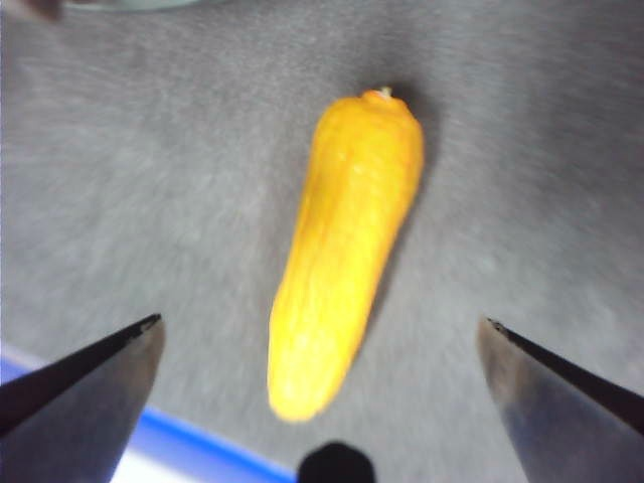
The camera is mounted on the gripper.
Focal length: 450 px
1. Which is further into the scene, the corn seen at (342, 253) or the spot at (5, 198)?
That's the spot at (5, 198).
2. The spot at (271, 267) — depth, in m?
Depth: 0.212 m.
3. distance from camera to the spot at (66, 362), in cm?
Maybe 9.6 cm.
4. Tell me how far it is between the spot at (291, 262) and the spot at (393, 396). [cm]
About 8.3 cm.
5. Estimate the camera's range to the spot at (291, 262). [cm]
Looks like 18.2 cm.
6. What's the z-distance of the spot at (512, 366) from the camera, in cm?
11.4 cm from the camera.
